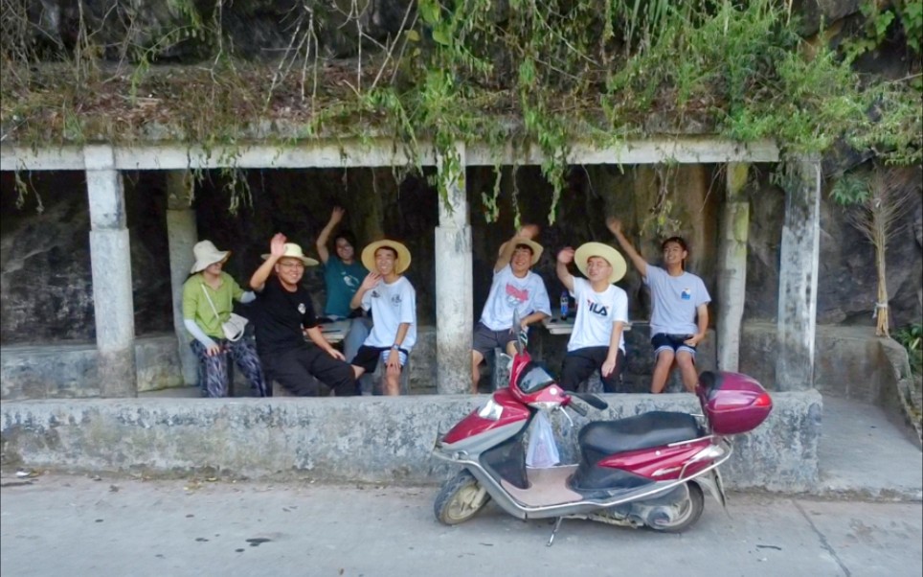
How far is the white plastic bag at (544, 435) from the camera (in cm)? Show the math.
Endpoints: (542, 410), (542, 468)
True size ≈ 36.6 cm
Apparent size = 468 - 410 = 58 px
Focal length ≈ 810 px
Depth = focal length * true size / apparent size = 810 * 36.6 / 58 = 511.1 cm
